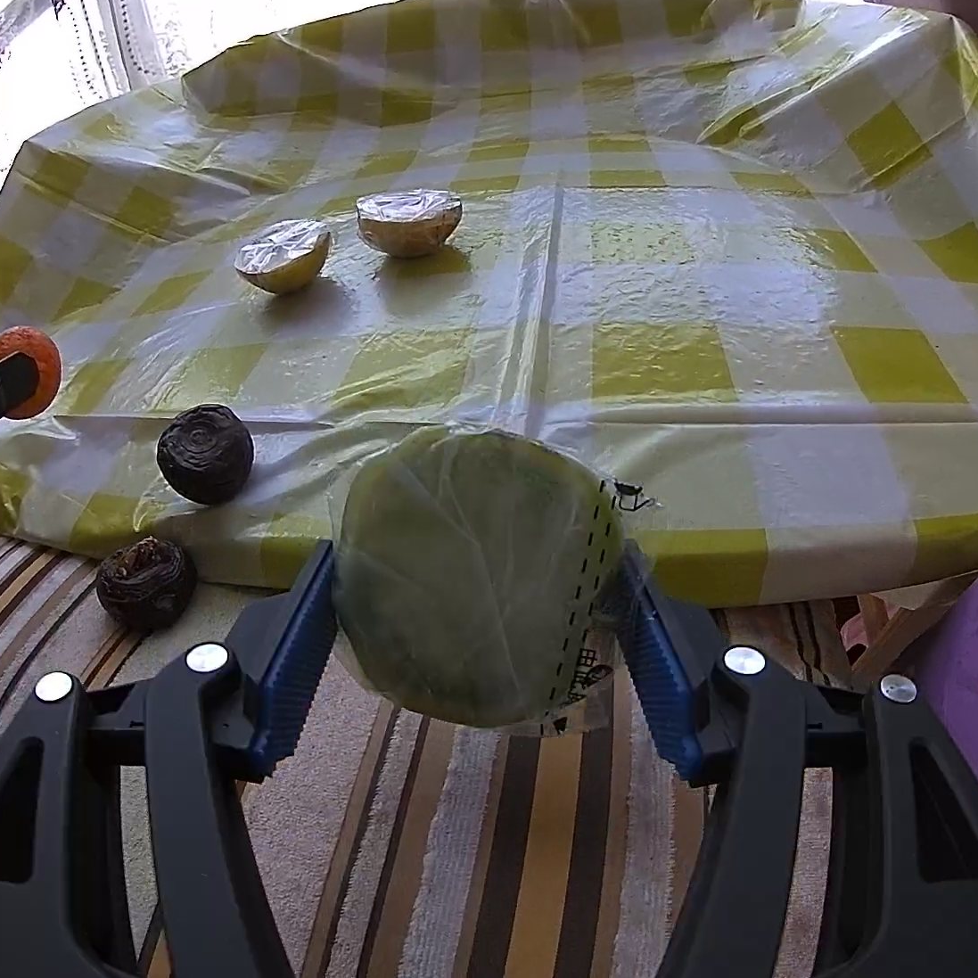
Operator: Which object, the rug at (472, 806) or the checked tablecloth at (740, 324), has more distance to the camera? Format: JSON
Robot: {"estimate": "checked tablecloth"}
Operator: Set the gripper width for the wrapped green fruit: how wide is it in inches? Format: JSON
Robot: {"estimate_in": 2.2}
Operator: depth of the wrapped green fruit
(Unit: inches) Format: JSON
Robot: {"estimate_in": 3.9}
